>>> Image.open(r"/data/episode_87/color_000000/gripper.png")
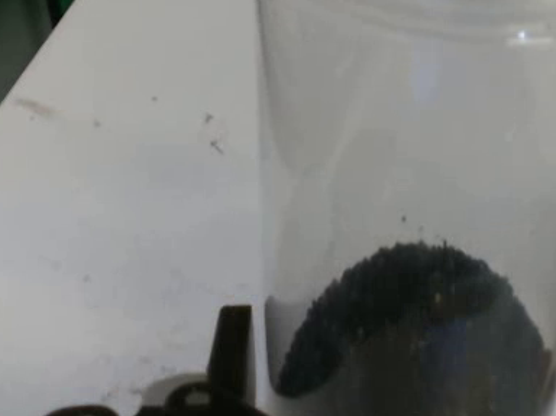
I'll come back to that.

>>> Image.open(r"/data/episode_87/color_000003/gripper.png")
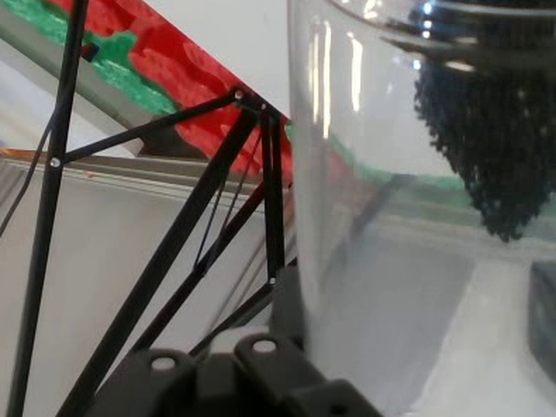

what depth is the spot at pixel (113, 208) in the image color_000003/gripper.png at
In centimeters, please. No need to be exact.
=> 197 cm.
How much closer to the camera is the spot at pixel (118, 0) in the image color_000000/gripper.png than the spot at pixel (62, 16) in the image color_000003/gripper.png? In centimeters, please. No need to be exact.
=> 58 cm.
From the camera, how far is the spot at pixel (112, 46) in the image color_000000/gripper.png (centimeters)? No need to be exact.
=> 42 cm.
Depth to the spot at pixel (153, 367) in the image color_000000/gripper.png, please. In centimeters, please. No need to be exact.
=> 28 cm.
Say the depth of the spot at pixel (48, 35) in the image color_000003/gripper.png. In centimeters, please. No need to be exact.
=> 113 cm.
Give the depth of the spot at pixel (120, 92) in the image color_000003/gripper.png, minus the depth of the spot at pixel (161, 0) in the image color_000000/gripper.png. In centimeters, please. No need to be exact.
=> 82 cm.
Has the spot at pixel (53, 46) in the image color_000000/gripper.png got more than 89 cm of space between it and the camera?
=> No.
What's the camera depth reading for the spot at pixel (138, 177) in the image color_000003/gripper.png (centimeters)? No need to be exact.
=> 171 cm.
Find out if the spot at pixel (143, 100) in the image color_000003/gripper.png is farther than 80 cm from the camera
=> Yes.
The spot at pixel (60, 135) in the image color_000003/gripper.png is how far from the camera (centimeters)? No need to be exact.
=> 82 cm.
